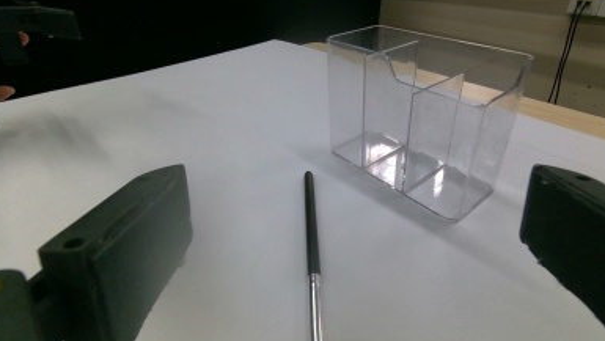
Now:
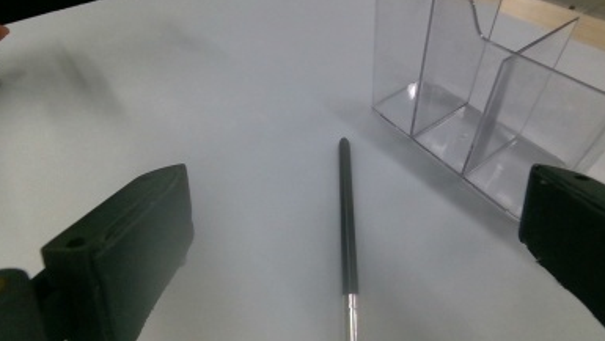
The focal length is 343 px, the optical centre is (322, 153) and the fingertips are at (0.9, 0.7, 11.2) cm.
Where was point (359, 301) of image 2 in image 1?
[322, 281]
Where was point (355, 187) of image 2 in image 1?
[318, 204]
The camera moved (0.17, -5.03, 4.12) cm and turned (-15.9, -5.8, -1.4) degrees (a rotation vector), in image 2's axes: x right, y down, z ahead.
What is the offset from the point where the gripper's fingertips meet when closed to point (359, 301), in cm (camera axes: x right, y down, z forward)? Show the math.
Same point in image 1: (322, 281)
Lens distortion: small
Corrected for the turn = (322, 281) rotated by (15.9, 5.8, 1.4) degrees = (354, 181)
Shift in y = 181 - 301 = -120 px
Pixels from centre = 181 - 153 = 28 px
Depth = (focal length · move down - pixels from centre · move ahead) / shift = (343 · (-5.03) - 28 · 4.12) / (-120) = (-1725.29 - 115.36) / (-120) = -1840.65 / (-120) = 15.3 cm
Right of the camera = (x - centre x) · depth / focal length = (359 - 322) · 15.3 / 343 = 1.7 cm
Down from the camera = (y - centre y) · depth / focal length = (301 - 153) · 15.3 / 343 = 6.6 cm
Offset = (right, down, depth) - fingertips = (1.7, 6.6, 15.3) - (0.9, 0.7, 11.2) = (0.8, 5.9, 4.1) cm
Between the fingers? no
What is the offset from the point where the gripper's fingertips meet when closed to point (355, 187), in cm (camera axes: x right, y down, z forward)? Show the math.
Same point in image 1: (318, 204)
Lens distortion: small
Corrected for the turn = (318, 204) rotated by (15.9, 5.8, 1.4) degrees = (353, 108)
Shift in y = 108 - 187 = -79 px
Pixels from centre = 108 - 153 = -45 px
Depth = (focal length · move down - pixels from centre · move ahead) / shift = (343 · (-5.03) - (-45) · 4.12) / (-79) = (-1725.29 - (-185.4)) / (-79) = -1539.89 / (-79) = 19.5 cm
Right of the camera = (x - centre x) · depth / focal length = (355 - 322) · 19.5 / 343 = 1.9 cm
Down from the camera = (y - centre y) · depth / focal length = (187 - 153) · 19.5 / 343 = 1.9 cm
Offset = (right, down, depth) - fingertips = (1.9, 1.9, 19.5) - (0.9, 0.7, 11.2) = (1.0, 1.2, 8.3) cm
Between the fingers? no
